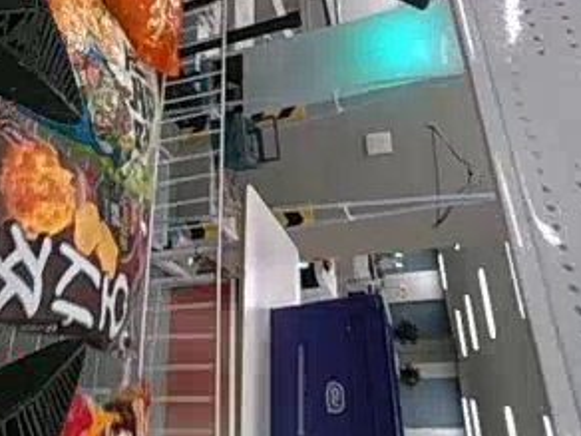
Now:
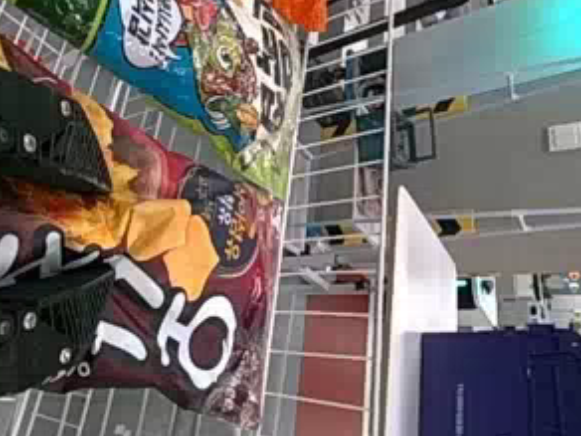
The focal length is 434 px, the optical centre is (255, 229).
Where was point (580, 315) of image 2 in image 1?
[404, 290]
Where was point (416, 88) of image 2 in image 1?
[263, 97]
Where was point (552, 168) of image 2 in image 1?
[369, 168]
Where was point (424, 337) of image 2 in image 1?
[272, 312]
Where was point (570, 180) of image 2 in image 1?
[381, 178]
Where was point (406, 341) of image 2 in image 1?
[258, 316]
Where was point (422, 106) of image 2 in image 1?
[268, 113]
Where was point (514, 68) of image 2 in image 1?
[335, 86]
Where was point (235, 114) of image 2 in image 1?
[117, 142]
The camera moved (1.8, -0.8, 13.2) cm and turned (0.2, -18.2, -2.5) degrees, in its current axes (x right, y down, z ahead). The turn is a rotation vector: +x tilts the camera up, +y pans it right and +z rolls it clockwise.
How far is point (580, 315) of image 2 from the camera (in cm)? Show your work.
In image 1: (404, 290)
Lens distortion: small
Without the rotation = (404, 290) rotated by (-0.2, 18.2, 2.5) degrees = (580, 314)
Shift in y = 314 - 315 = -1 px, too small to triangulate
Depth by eye: about 862.1 cm
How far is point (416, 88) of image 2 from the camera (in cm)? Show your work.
In image 1: (263, 97)
Lens distortion: small
Without the rotation = (263, 97) rotated by (-0.2, 18.2, 2.5) degrees = (413, 94)
Shift in y = 94 - 88 = 6 px, too small to triangulate
Depth by eye: about 232.0 cm
